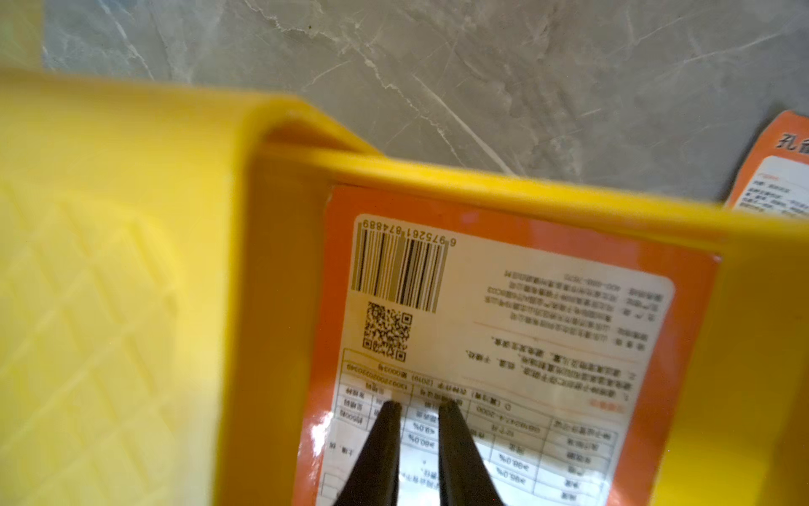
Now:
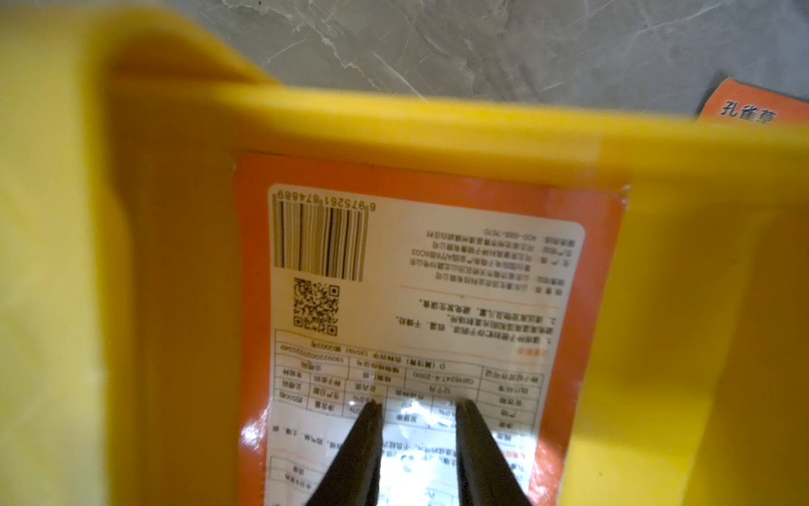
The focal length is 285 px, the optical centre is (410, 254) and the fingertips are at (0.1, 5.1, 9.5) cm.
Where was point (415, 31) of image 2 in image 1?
[455, 56]
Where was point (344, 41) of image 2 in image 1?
[386, 63]
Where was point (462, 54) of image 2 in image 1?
[500, 78]
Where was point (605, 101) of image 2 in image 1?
[648, 129]
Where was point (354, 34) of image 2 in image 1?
[396, 57]
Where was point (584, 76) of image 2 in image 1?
[626, 103]
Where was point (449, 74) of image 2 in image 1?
[486, 97]
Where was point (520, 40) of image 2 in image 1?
[560, 66]
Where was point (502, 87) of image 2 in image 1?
[540, 112]
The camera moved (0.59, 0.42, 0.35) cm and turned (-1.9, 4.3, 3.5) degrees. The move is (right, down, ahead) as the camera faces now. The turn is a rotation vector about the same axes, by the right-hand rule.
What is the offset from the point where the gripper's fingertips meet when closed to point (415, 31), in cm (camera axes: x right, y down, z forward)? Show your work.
Same point in image 1: (455, 56)
Lens distortion: small, but non-square pixels can throw off triangulation
Depth by eye ≈ 22.5 cm
Right of the camera ≈ 0.3 cm
Down from the camera ≈ -16.4 cm
From the fingertips = (right, down, depth) - fingertips = (0.3, -16.4, 22.5) - (0.1, 5.1, 9.5) = (0.2, -21.5, 13.0) cm
Would the fingertips close on that exact spot? no
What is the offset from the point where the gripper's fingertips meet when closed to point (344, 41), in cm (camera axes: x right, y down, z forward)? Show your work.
Same point in image 1: (386, 63)
Lens distortion: small
Corrected for the turn = (386, 63) rotated by (1.9, -4.3, -3.5) degrees = (351, 49)
Shift in y = 49 - 41 = 8 px, too small to triangulate
Depth by eye ≈ 23.7 cm
Right of the camera ≈ -5.6 cm
Down from the camera ≈ -16.6 cm
From the fingertips = (right, down, depth) - fingertips = (-5.6, -16.6, 23.7) - (0.1, 5.1, 9.5) = (-5.7, -21.7, 14.2) cm
Would the fingertips close on that exact spot? no
